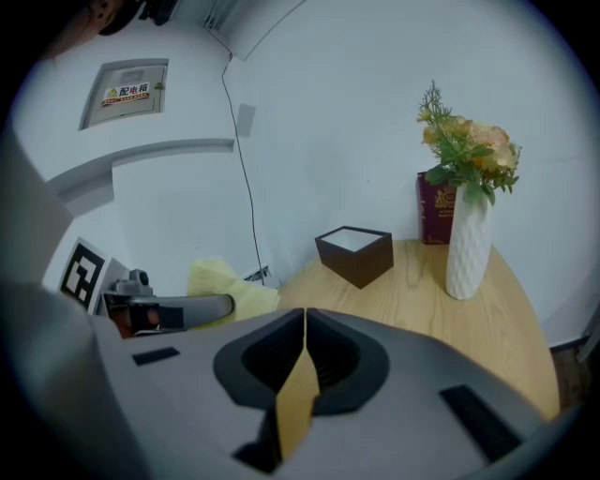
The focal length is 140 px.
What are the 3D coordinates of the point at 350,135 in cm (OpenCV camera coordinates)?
(17.0, -37.7, 43.9)

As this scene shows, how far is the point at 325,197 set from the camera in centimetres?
59.9

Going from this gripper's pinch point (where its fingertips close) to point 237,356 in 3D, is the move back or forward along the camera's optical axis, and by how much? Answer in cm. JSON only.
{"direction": "back", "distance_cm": 6.5}

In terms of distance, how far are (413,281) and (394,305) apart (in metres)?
0.085

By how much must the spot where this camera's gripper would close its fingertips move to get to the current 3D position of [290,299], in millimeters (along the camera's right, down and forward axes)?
(-29, 111, 250)

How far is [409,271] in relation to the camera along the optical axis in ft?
0.992

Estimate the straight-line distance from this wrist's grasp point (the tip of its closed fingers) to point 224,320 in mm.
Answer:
93

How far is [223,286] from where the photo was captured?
0.456 feet

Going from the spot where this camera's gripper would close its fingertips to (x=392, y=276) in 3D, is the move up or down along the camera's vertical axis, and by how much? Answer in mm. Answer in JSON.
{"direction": "down", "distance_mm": 42}

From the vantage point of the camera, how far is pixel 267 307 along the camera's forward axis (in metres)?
0.150

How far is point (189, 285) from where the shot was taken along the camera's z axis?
0.124 meters

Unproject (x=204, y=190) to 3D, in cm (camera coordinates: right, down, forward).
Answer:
(-51.9, -24.8, 63.3)

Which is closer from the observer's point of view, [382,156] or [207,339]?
[207,339]

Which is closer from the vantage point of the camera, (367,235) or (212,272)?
(212,272)

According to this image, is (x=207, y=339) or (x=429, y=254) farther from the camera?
(x=429, y=254)

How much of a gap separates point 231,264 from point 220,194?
0.397m

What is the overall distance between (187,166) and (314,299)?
2.757 ft

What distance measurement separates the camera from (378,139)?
15.28 inches

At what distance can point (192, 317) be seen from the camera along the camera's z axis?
10.1cm

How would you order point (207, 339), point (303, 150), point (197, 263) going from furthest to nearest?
point (303, 150) > point (197, 263) > point (207, 339)

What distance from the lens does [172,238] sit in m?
0.517

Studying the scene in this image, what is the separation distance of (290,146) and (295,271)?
72.5cm

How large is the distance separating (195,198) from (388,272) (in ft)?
2.836

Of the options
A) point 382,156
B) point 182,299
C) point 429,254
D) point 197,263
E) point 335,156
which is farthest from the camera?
point 335,156

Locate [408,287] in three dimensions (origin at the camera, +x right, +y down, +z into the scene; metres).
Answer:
(0.228, 0.108, 0.259)

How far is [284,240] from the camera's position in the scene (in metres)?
0.877

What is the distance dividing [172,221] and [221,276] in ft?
2.146
